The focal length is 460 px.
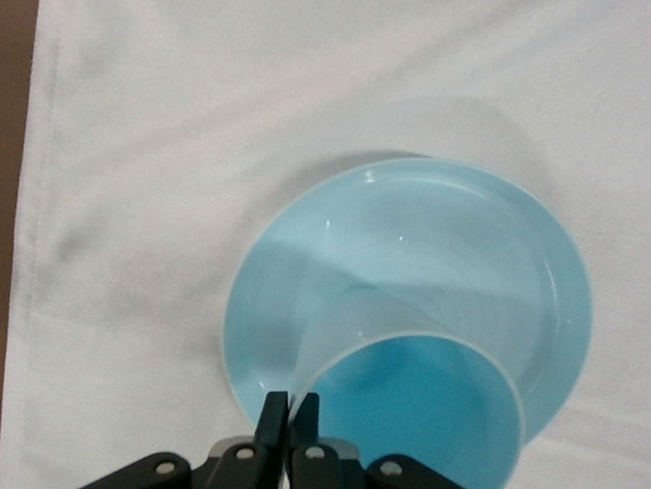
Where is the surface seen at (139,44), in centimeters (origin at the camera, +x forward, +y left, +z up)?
(20.4, 8.2, 8.8)

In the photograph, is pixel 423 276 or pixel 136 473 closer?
pixel 136 473

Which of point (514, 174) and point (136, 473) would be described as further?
point (514, 174)

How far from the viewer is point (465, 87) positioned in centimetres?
21.3

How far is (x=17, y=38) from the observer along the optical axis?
0.664 feet

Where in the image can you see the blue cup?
[422,413]

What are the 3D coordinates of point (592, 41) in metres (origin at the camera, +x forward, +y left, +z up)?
(0.209, -0.120, 0.091)

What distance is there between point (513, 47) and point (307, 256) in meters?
0.13

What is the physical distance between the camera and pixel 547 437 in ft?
0.89

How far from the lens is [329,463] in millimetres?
112

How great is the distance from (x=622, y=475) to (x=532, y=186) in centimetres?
19.9

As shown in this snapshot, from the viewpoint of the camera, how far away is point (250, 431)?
26.2 centimetres

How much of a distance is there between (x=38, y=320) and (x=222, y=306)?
0.10 m

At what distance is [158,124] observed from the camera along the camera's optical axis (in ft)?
0.70

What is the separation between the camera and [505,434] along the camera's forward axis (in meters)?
0.17

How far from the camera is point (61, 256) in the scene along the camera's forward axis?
0.752 feet

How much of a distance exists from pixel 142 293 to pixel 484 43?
0.671 ft

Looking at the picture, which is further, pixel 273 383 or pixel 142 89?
pixel 273 383

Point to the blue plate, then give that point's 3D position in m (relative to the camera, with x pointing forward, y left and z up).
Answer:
(411, 247), at (0.230, -0.043, -0.002)
